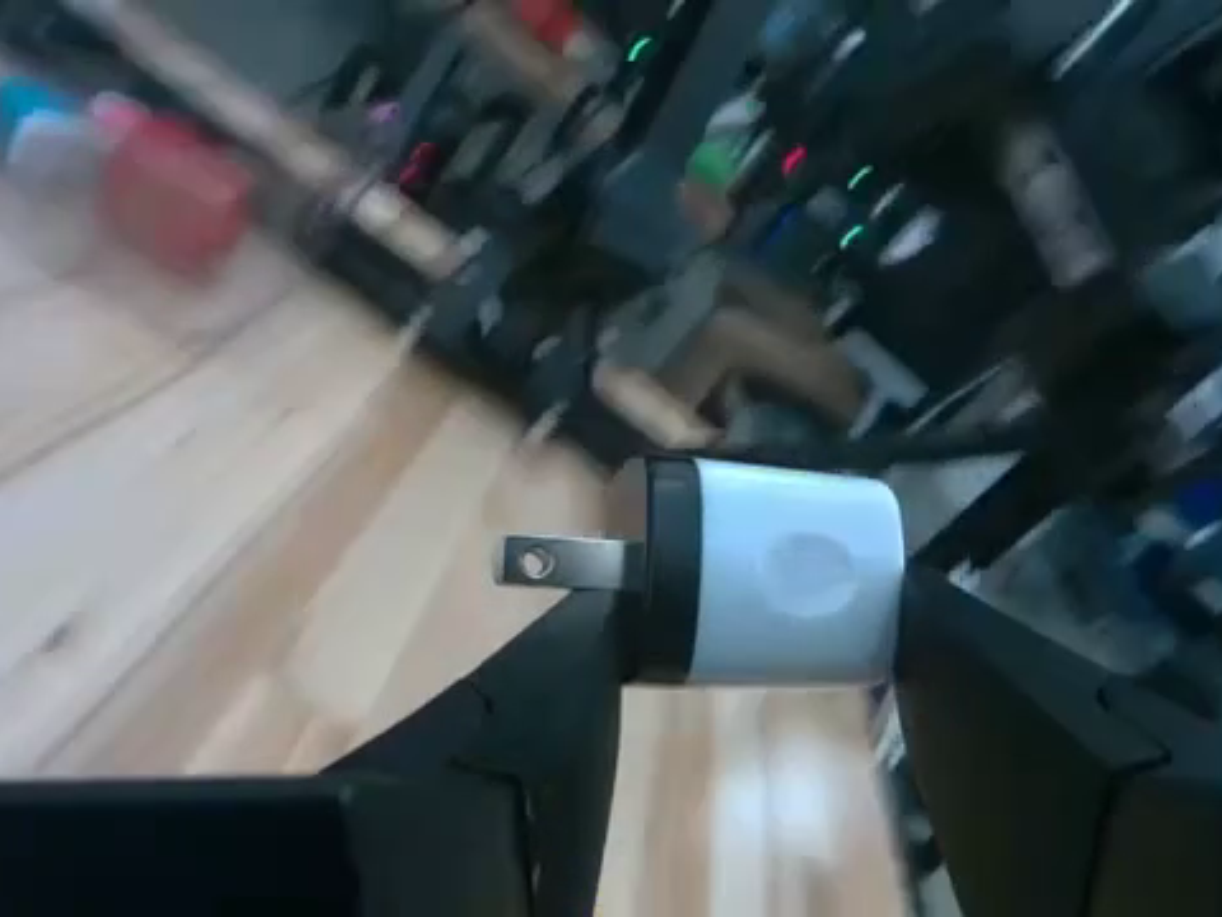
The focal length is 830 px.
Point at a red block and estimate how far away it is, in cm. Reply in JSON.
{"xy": [179, 189], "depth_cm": 42.1}
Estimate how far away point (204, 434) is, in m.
0.39
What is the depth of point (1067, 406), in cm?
25.2
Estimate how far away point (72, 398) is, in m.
0.35
